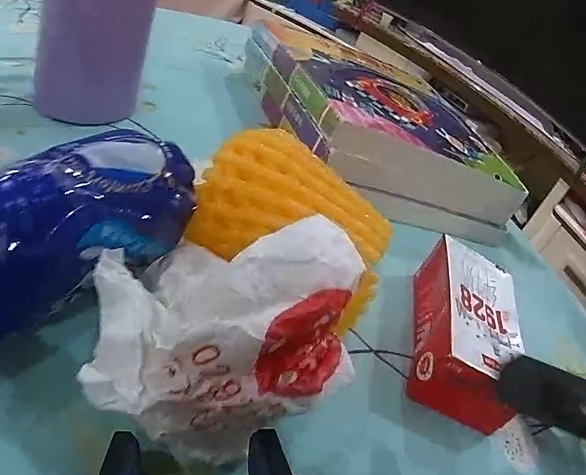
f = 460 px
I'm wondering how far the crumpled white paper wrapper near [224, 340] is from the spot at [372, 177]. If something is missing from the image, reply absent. 17.1 cm.
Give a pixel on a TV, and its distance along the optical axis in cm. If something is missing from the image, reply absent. absent
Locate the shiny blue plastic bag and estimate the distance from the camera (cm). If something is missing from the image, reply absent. [24, 251], 9.2 cm
